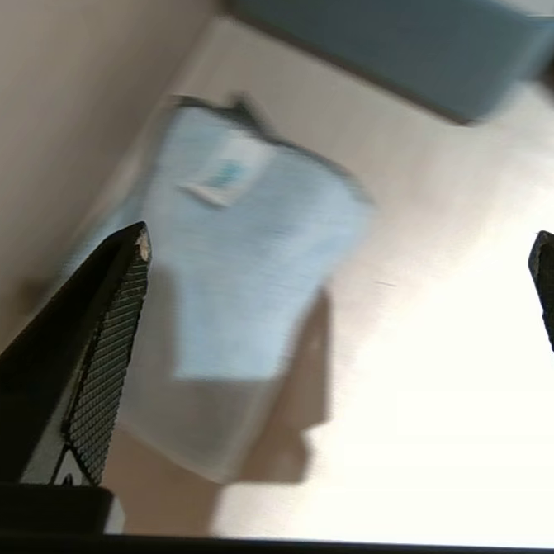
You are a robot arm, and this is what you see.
Tell me if the white tag at [230, 172] would slide into a 0.01 m opening without touching the sides.
Answer: Nope.
Measure longest side of the white tag at [230, 172]. (Unit: m) Leave out the unit.
Answer: 0.037
camera to the white tag at [230, 172] distance pls
(Unit: m) Leave out the unit.
Answer: 0.244
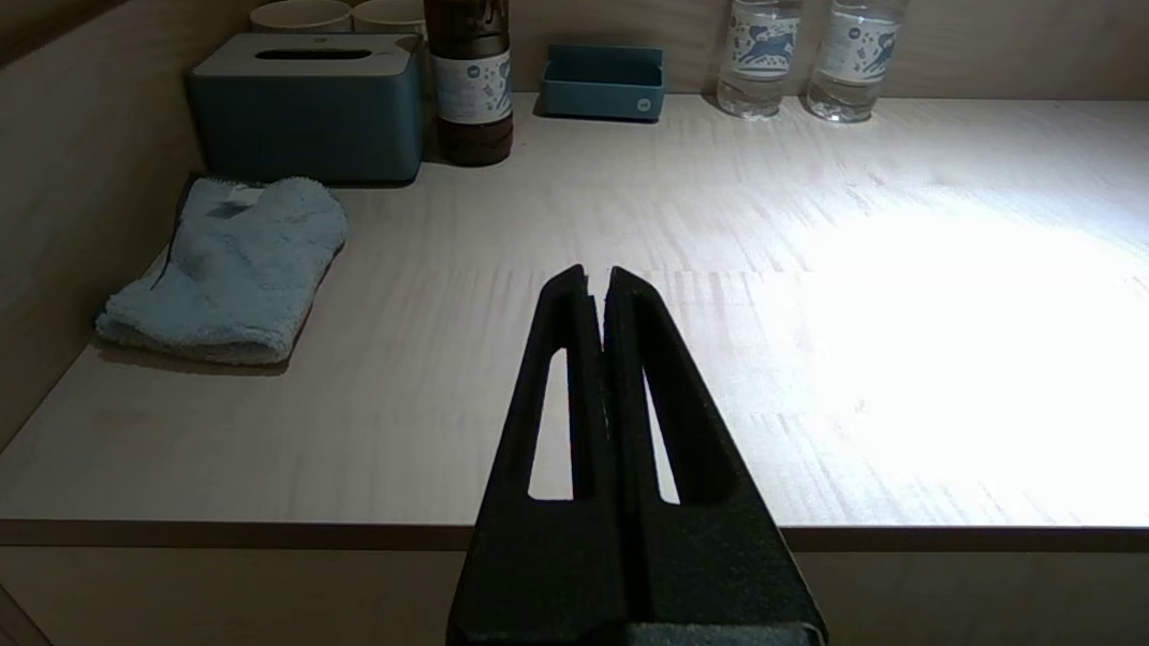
camera to the soft light-blue terry cloth distance pls
(Unit: m) Leave out the unit.
Answer: 0.391
